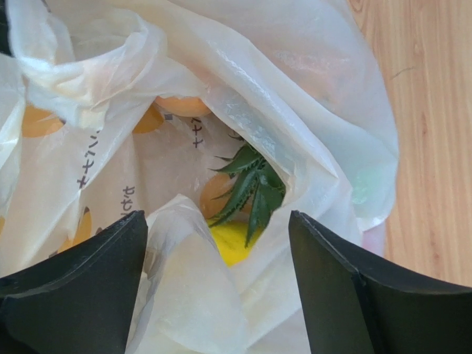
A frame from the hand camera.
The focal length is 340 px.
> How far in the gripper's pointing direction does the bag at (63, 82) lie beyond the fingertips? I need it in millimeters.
About 19mm.
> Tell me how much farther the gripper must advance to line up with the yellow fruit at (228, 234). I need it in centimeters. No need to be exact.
About 7cm.
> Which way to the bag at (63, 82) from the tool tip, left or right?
Left.
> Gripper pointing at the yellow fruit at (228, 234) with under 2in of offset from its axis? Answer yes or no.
No.
